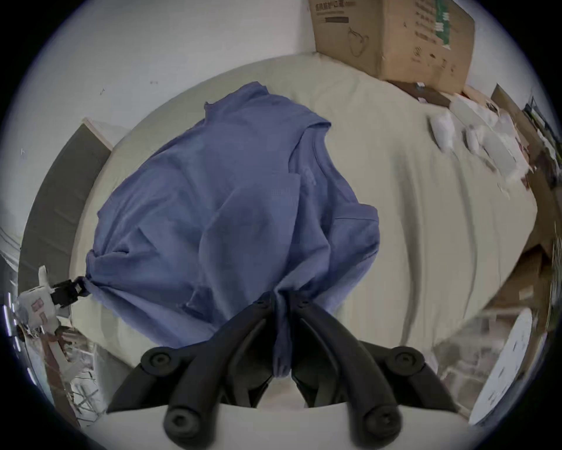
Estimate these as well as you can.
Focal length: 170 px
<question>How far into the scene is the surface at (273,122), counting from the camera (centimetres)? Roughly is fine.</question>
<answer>Estimated at 24 cm.</answer>
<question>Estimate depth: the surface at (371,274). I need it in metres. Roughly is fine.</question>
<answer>Somewhere near 0.14 m.</answer>
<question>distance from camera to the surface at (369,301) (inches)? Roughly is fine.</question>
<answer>The surface at (369,301) sits about 5 in away.</answer>
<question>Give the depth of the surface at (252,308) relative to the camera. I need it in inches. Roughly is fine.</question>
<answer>It's about 3 in away.</answer>
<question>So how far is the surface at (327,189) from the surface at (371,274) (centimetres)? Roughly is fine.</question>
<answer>The distance is about 11 cm.</answer>
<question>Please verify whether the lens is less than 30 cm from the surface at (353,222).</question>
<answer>Yes</answer>
